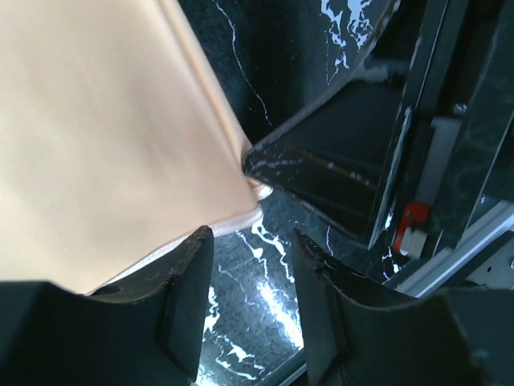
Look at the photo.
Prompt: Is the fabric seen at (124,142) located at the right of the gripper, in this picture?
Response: No.

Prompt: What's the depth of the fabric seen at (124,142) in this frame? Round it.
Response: 0.15 metres.

